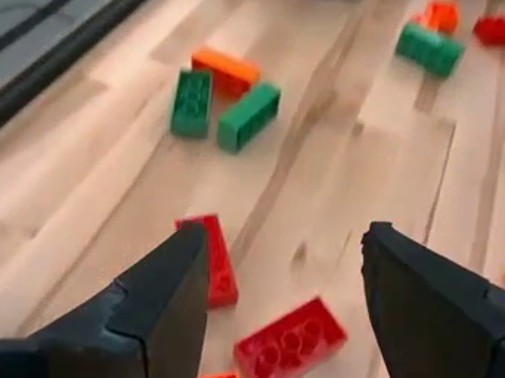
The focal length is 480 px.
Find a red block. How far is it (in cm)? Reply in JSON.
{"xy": [303, 337], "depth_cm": 29.4}
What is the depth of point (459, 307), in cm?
6.6
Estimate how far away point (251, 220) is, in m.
0.37
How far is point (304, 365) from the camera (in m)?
0.29
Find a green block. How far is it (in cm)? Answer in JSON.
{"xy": [250, 114], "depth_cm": 39.9}
